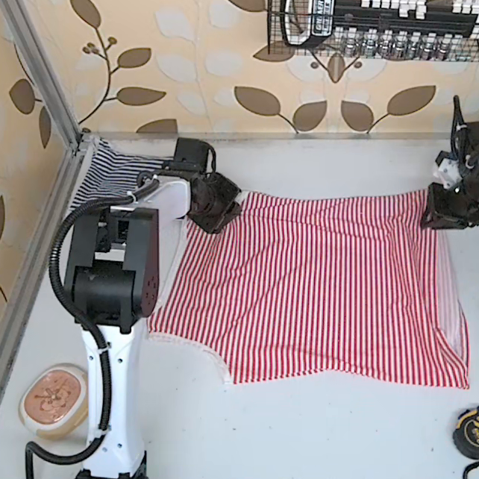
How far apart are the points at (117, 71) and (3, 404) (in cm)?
65.0
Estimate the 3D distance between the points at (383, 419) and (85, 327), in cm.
47.8
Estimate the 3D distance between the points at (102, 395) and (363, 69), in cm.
77.9
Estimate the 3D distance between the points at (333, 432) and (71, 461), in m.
0.38
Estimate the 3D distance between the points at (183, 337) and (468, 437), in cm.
47.4
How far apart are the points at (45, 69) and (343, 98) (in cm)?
61.4
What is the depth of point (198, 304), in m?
0.97
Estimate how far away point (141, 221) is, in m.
0.63
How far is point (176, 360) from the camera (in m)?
0.92
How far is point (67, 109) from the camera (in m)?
1.20
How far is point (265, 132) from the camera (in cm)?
125.7
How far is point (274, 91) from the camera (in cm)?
117.5
